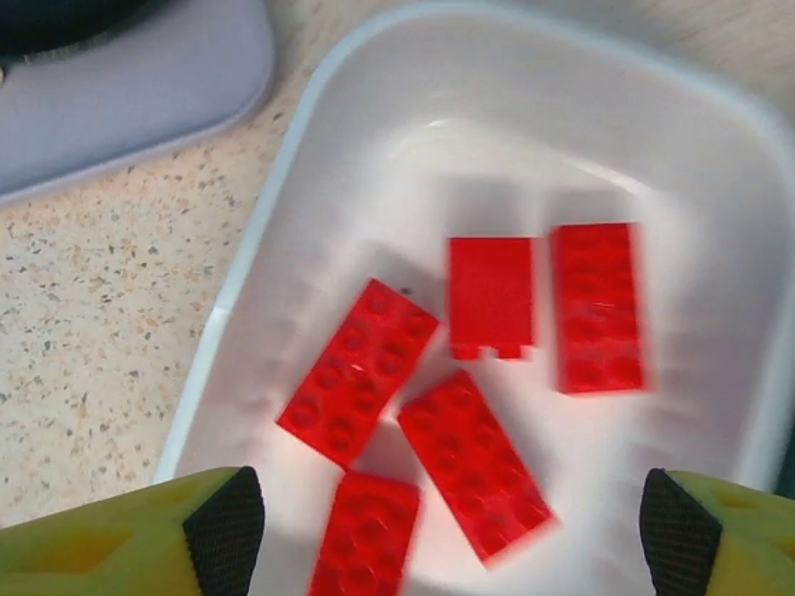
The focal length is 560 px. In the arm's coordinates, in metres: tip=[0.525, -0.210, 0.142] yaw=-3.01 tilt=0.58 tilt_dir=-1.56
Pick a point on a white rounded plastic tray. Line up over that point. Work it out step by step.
White rounded plastic tray: at (461, 117)
Going straight down, the gripper lands at: (429, 420)
Gap right in the image ≈ 0.012 m
Gap up in the image ≈ 0.116 m
Image right, in the arm's axes = (cos(yaw), sin(yaw)) = (cos(-3.01), sin(-3.01)) = (-0.991, -0.131)
Image up, in the arm's axes = (-sin(yaw), cos(yaw)) = (0.131, -0.991)
Move = gap right * image right + gap up * image up = 0.012 * (-0.991, -0.131) + 0.116 * (0.131, -0.991) = (0.003, -0.117) m
New position = tip + move = (0.525, -0.210) + (0.003, -0.117) = (0.528, -0.327) m
Distance to move = sqrt(0.003^2 + (-0.117)^2) = 0.117 m
Lined up before the move (within 0.02 m)? 0.117 >= 0.02, so no
